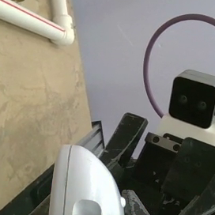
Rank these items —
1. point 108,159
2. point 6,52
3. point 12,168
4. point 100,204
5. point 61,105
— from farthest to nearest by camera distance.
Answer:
point 61,105, point 6,52, point 12,168, point 108,159, point 100,204

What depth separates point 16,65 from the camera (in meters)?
0.460

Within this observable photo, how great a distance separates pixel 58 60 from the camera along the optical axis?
24.26 inches

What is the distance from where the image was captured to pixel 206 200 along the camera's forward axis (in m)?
0.227

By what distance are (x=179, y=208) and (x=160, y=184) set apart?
25 mm

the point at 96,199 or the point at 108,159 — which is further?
the point at 108,159

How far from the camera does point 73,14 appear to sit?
2.436 feet

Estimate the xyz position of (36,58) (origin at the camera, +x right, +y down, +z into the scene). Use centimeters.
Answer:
(-10.7, -7.4, 52.5)

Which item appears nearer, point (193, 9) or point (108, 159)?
point (108, 159)

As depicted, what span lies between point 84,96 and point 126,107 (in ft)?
0.393

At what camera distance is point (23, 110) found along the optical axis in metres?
0.459

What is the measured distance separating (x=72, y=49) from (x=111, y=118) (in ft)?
0.698

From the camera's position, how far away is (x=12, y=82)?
0.441 meters

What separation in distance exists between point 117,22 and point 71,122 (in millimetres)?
282

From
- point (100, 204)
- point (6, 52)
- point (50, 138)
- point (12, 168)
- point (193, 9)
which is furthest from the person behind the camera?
point (193, 9)

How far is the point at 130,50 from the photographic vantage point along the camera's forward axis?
79.8 cm

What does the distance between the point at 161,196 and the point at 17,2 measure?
32.4 centimetres

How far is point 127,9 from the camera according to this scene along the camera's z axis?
785 mm

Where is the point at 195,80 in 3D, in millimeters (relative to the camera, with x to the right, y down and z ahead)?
(76, -23, 294)

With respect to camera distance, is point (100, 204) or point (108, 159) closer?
point (100, 204)

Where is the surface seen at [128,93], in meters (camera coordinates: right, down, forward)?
(0.050, -0.033, 0.814)

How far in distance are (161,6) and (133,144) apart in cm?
56.1

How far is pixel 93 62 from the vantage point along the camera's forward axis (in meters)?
0.816
